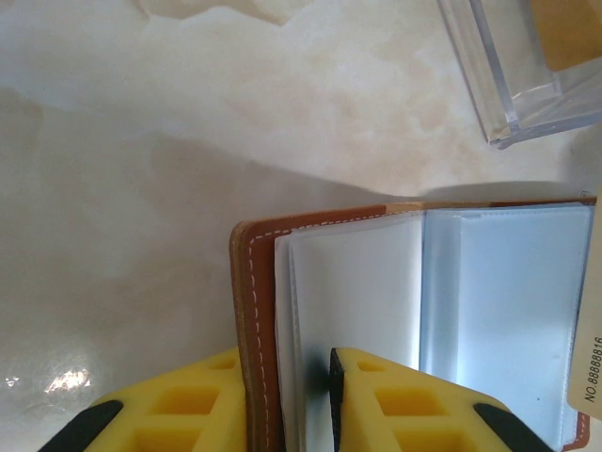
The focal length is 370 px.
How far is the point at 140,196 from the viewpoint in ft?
0.313

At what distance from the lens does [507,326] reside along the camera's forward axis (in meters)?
0.123

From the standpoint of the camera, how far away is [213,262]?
0.104 meters

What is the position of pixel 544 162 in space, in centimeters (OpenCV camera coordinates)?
(9.3, -2.5, 13.7)

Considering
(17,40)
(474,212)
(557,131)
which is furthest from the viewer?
(557,131)

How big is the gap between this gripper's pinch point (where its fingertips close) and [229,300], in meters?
0.027

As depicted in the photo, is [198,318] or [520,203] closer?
[198,318]

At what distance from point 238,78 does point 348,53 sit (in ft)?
0.111

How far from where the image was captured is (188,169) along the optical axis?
0.098m

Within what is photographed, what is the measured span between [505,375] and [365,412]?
0.302ft

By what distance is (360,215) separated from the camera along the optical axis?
0.098m

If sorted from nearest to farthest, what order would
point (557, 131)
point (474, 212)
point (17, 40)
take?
point (17, 40)
point (474, 212)
point (557, 131)

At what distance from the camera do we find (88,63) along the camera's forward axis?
88 mm

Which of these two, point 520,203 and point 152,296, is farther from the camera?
point 520,203

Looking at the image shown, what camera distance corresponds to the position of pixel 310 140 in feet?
0.353

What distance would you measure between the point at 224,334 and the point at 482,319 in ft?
0.268

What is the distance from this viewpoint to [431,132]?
0.120m

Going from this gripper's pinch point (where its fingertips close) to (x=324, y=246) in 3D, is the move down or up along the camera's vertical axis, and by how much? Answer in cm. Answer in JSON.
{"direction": "up", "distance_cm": 3.0}

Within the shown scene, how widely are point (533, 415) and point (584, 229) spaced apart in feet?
0.229

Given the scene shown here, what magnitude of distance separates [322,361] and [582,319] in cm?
10.5

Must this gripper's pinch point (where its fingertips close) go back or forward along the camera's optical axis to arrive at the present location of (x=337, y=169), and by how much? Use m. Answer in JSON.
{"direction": "forward", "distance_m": 0.018}

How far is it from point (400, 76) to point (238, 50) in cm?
5.0

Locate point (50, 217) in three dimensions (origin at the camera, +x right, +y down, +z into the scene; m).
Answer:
(-0.060, -0.003, 0.090)

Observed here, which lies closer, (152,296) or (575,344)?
(152,296)

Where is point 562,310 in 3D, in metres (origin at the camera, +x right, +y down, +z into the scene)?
(0.095, 0.029, 0.130)

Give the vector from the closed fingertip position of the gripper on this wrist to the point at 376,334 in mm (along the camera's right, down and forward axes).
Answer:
(22, -5, 9)

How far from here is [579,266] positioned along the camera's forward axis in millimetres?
129
